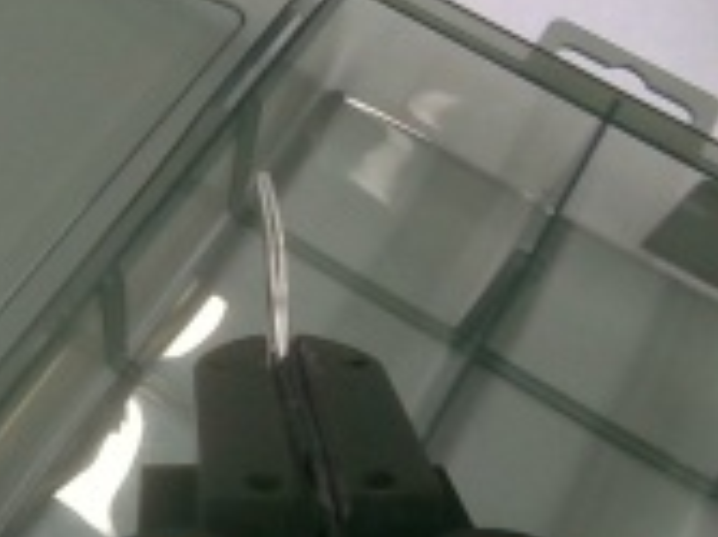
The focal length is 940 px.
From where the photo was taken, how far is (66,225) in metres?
0.215

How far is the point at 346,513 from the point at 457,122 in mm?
173

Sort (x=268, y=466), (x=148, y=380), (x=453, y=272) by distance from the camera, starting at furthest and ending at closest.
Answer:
(x=453, y=272), (x=148, y=380), (x=268, y=466)

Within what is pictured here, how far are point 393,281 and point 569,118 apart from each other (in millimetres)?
52

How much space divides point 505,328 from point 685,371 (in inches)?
1.70

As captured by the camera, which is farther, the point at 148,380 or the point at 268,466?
the point at 148,380

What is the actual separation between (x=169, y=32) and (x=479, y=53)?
0.272 ft

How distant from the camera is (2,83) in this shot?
0.229 m

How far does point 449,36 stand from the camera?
21.7cm

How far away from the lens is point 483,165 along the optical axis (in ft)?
0.808

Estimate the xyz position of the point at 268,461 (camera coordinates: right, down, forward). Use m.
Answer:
(-0.008, 0.017, 0.083)

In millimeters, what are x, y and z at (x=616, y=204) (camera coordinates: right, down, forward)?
(59, -14, 235)

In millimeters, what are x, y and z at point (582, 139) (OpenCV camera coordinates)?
(48, -28, 223)

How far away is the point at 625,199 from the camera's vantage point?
0.233 metres

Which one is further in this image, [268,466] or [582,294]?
[582,294]

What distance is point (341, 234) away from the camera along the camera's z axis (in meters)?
0.229

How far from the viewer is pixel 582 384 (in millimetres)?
224

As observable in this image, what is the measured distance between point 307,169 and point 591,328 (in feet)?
0.253

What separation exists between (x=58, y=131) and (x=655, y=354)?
0.153 m

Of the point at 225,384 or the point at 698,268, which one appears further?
the point at 698,268

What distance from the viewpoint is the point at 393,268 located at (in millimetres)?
228

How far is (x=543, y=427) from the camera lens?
21.7 centimetres

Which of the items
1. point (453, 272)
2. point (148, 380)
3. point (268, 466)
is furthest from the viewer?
point (453, 272)
